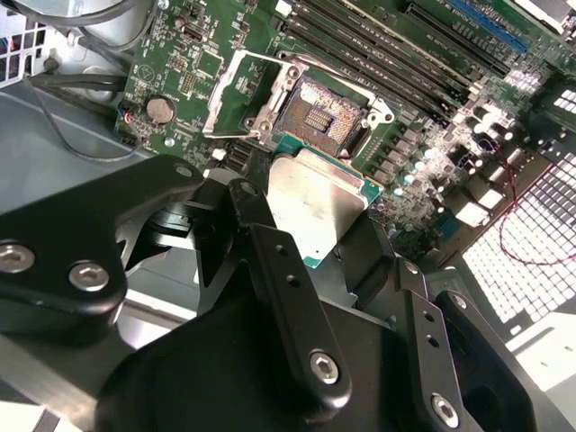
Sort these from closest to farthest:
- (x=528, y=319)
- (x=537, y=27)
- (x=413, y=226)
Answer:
(x=537, y=27), (x=528, y=319), (x=413, y=226)

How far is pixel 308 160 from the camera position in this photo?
0.145 m

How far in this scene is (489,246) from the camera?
0.945 feet

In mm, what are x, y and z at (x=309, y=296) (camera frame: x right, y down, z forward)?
(5, 18, 79)

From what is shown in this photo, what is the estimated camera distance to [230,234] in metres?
0.108

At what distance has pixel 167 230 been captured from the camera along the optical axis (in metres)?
0.109

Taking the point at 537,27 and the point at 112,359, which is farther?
the point at 537,27

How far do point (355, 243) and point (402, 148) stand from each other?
172mm

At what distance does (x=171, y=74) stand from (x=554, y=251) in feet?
0.975

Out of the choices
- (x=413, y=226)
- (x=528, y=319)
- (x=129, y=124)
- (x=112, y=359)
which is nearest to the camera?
(x=112, y=359)

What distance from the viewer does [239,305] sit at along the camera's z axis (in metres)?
0.079

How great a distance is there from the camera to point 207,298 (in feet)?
0.353

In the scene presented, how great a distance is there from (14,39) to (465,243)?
14.54 inches

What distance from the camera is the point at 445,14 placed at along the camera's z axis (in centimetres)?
23.9

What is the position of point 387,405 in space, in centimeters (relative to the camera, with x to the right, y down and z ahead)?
(2.1, 3.9, 7.2)

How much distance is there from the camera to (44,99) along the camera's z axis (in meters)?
0.279

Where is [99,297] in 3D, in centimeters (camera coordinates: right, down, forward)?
(-3.2, 1.4, 6.1)

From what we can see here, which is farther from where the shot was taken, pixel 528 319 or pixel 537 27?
pixel 528 319

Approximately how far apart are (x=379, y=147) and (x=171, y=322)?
0.207 meters

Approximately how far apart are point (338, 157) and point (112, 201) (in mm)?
235

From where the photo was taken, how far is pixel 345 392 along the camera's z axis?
0.203 feet

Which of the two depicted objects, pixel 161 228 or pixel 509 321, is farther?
pixel 509 321
